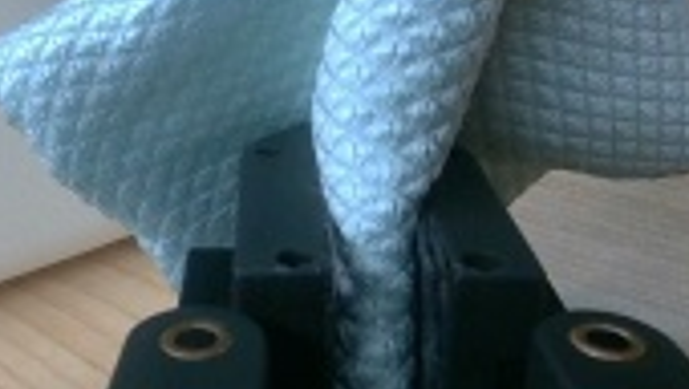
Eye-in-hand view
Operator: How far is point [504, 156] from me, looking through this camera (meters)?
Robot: I'd say 0.113 m.
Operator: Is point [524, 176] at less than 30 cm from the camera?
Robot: Yes.
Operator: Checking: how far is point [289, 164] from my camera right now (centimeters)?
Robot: 9.5 cm or so.
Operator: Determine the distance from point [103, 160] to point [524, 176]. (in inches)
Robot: That's roughly 2.2 in.
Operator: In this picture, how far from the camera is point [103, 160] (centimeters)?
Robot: I'd estimate 9.3 cm.
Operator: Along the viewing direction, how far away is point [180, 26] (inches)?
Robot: Depth: 3.5 in.
